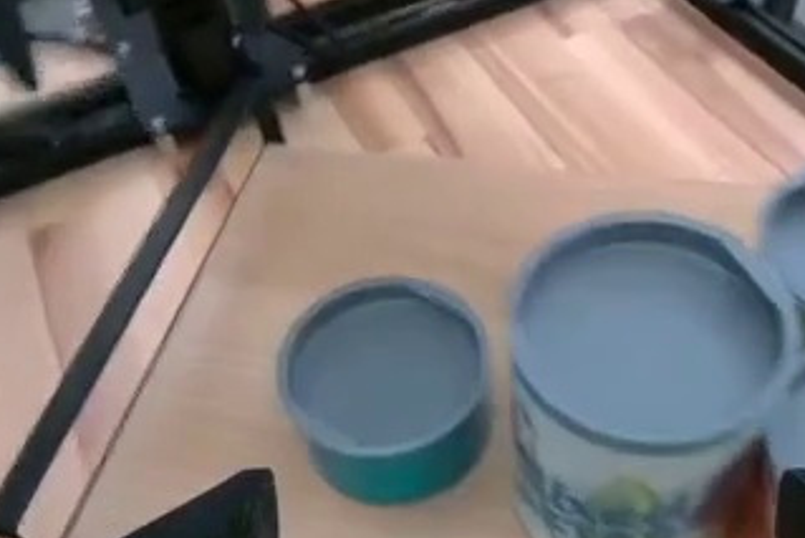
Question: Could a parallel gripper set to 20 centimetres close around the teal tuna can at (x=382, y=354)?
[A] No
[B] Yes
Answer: [B] Yes

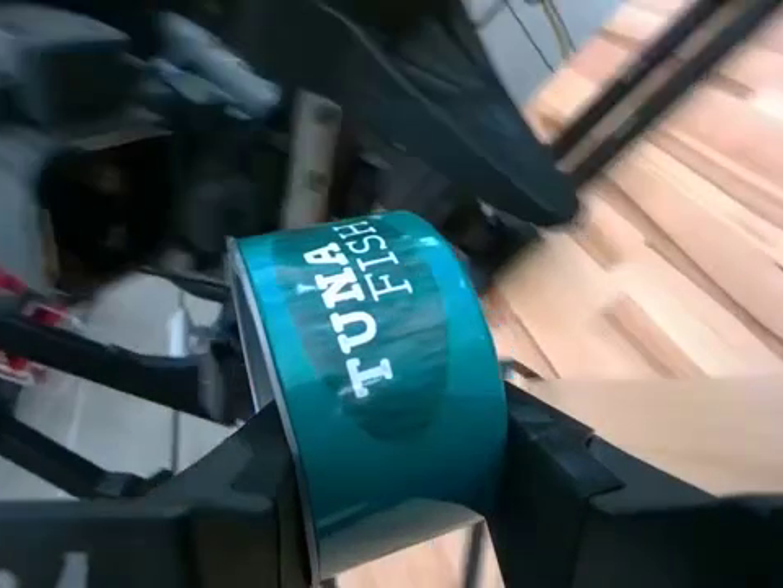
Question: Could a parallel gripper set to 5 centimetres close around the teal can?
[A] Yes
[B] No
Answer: [A] Yes

